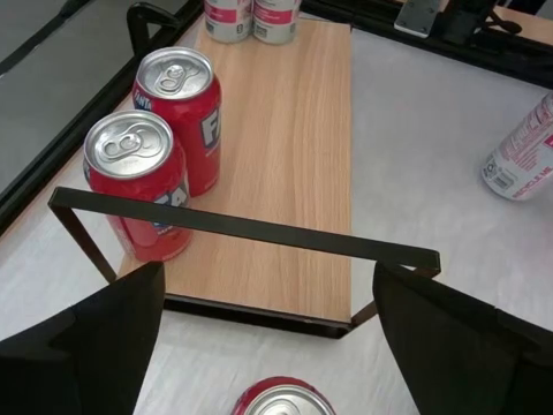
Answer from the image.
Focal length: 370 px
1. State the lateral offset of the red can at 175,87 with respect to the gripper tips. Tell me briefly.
Best guess: 1.9 inches to the left.
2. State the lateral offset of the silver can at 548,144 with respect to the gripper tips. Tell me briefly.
Best guess: 11.3 inches to the right.
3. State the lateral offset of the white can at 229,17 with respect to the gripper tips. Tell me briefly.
Best guess: 0.5 inches to the left.
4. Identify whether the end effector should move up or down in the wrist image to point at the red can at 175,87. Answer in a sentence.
It has to go up to point at the red can at 175,87.
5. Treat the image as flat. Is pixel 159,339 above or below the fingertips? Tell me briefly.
In the image, pixel 159,339 is below the fingertips.
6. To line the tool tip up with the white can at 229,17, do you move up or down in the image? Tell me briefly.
Up, in the image.
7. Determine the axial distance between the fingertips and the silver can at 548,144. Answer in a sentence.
It's 9.9 inches.
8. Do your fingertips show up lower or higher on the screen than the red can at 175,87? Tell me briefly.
In the image, the fingertips appear lower than the red can at 175,87.
